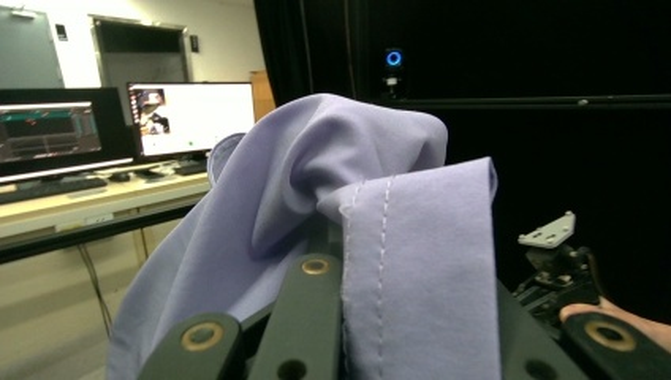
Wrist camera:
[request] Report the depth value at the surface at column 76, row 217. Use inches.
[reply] Approx. 45.6 in
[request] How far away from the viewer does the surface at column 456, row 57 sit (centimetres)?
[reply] Approx. 147.1 cm
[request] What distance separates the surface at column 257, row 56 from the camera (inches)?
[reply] Approx. 212.4 in
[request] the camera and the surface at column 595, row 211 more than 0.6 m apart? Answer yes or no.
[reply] Yes
